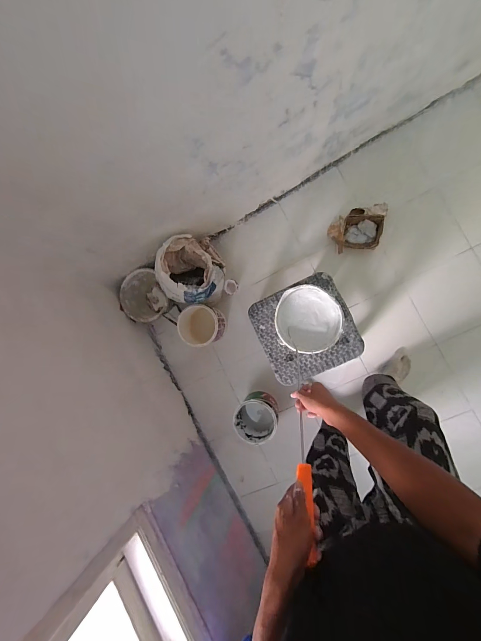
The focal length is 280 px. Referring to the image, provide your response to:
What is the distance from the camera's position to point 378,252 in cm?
126.5

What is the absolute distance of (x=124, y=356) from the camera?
124.2cm

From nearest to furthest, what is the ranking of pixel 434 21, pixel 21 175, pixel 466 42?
pixel 21 175 → pixel 434 21 → pixel 466 42

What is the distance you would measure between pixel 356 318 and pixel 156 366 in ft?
3.207

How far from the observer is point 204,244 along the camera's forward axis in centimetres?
129.3

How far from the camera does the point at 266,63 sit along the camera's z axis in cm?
65.0

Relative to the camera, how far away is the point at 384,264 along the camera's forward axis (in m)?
1.264

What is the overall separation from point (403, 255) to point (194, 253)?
2.948 ft

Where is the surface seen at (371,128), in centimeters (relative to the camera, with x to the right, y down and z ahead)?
(54.0, -79.3, 117.6)

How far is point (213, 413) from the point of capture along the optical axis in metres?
1.422

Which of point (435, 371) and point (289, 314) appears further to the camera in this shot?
point (435, 371)

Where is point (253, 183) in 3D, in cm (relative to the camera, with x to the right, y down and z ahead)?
(5.2, -54.0, 112.4)

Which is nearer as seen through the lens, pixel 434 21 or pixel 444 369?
pixel 434 21

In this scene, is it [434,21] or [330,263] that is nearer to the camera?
[434,21]

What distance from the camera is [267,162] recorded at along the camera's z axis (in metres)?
1.027

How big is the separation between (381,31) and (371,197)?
1.962 feet

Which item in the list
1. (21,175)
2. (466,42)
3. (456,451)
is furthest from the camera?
(456,451)

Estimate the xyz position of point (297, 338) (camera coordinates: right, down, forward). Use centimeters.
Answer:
(17.2, 5.3, 86.0)

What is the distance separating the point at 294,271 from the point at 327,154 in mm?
502

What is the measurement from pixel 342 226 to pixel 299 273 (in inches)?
10.64

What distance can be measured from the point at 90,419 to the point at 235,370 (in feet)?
2.247

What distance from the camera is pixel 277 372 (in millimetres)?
898

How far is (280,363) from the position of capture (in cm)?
89.6
